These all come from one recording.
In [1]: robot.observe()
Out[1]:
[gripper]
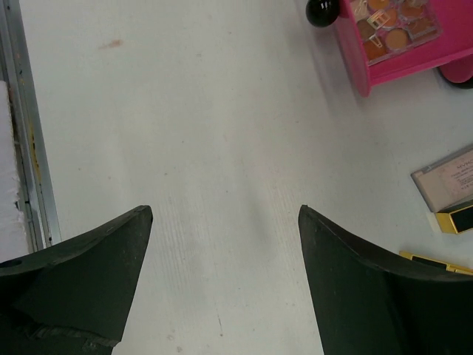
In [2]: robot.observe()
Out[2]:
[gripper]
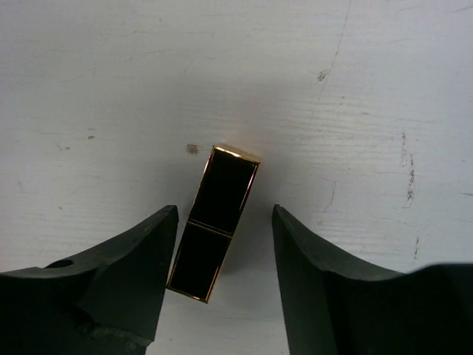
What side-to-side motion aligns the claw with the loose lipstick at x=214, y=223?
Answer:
4 millimetres left
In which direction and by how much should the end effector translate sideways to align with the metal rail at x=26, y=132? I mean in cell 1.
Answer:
248 millimetres left
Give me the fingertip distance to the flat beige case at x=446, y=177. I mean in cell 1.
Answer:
272 millimetres
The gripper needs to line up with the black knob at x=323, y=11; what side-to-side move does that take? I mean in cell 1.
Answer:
81 millimetres right
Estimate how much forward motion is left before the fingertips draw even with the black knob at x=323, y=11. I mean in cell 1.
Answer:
196 millimetres
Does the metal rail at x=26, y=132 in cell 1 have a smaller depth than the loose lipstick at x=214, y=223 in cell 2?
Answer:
no
